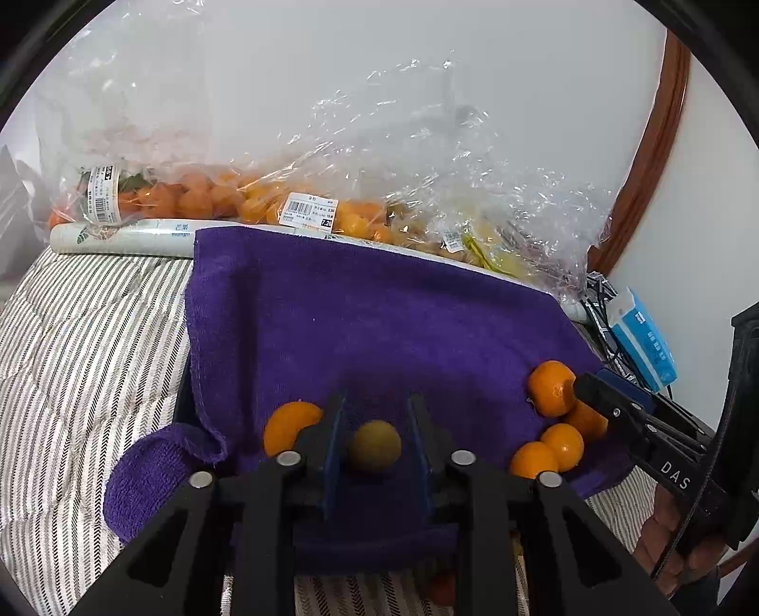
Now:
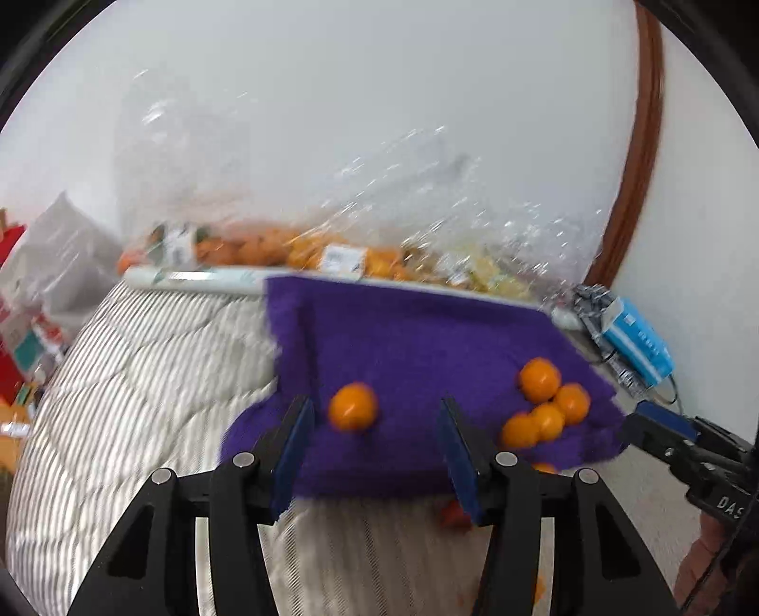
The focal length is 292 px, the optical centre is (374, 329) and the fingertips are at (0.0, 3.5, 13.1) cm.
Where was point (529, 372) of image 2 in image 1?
[542, 378]
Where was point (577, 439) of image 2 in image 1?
[597, 473]
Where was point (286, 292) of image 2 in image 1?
[223, 250]
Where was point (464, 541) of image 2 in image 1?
out of view
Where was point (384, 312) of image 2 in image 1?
[356, 282]
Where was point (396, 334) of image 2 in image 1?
[371, 315]
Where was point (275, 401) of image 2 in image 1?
[176, 430]
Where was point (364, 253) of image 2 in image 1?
[336, 205]
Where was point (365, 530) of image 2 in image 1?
out of view
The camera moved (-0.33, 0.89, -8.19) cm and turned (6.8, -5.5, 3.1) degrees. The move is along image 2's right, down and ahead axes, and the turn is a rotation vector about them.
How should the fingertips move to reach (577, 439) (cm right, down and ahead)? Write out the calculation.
Same point in image 1: (597, 473)
Lens distortion: too large to triangulate
Estimated depth ≈ 18.5 cm
Right of the camera ≈ 16.7 cm
Down from the camera ≈ 9.1 cm
From the fingertips = (right, down, depth) - fingertips = (16.7, 9.1, 18.5) - (0.0, 3.5, 13.1) = (16.7, 5.6, 5.4) cm
Would closing now pinch that exact spot? no
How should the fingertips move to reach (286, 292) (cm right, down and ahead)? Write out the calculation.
Same point in image 1: (223, 250)
Lens distortion: too large to triangulate
Estimated depth ≈ 26.5 cm
Right of the camera ≈ -8.4 cm
Down from the camera ≈ -3.4 cm
From the fingertips = (right, down, depth) - fingertips = (-8.4, -3.4, 26.5) - (0.0, 3.5, 13.1) = (-8.4, -6.9, 13.4) cm
Would closing now pinch that exact spot? no
